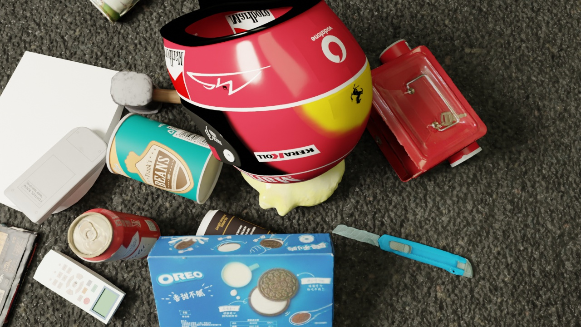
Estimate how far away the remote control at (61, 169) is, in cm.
62.7
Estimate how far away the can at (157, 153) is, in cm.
63.6
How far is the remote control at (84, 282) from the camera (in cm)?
64.2
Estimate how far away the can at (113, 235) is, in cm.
58.2
